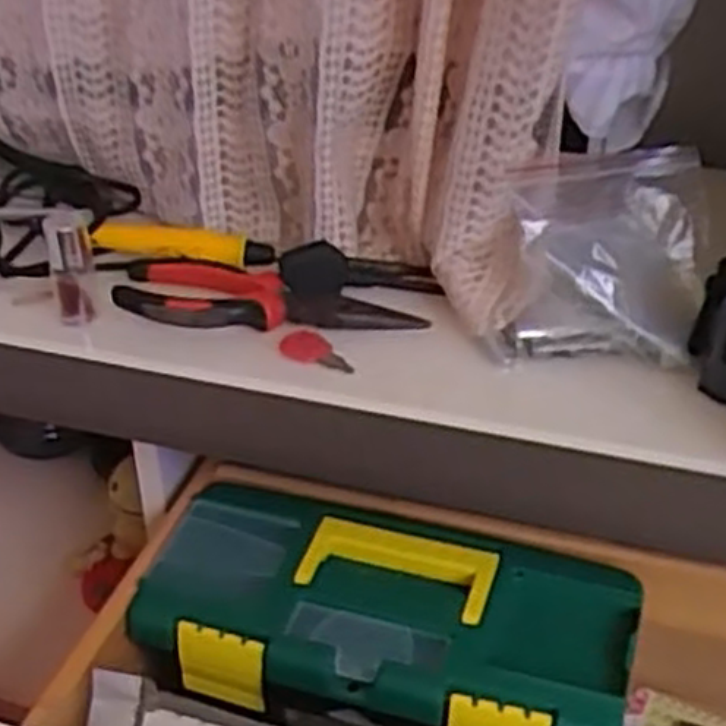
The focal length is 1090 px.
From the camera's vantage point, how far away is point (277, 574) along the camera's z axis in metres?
0.565

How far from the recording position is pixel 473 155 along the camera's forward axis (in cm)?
52.0

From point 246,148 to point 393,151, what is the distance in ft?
0.259

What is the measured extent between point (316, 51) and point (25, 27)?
0.533 feet

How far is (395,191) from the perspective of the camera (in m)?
0.592

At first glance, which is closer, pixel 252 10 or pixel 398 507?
pixel 252 10

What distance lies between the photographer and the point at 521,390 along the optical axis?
522 millimetres

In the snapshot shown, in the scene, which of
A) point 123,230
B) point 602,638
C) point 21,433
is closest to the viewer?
point 602,638

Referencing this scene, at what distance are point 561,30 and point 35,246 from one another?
11.97 inches

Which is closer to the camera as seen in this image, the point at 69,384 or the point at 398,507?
the point at 69,384

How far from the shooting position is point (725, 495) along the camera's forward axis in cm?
46.1

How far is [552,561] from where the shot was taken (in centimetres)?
58.8

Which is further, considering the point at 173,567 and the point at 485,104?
the point at 173,567

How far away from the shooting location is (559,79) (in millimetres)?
500

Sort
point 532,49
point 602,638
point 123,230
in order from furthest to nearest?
point 123,230
point 602,638
point 532,49

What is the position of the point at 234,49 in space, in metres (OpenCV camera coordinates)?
(-0.065, -0.158, 0.558)

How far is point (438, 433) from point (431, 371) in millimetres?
47

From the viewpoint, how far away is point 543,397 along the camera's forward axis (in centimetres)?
51.6

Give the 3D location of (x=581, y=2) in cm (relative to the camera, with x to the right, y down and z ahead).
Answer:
(9.2, -15.2, 47.6)

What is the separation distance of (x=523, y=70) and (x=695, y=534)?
0.706 ft

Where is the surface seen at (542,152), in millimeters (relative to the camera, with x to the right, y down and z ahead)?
(84, -98, 524)

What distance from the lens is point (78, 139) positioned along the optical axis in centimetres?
61.9

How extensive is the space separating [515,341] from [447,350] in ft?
0.111
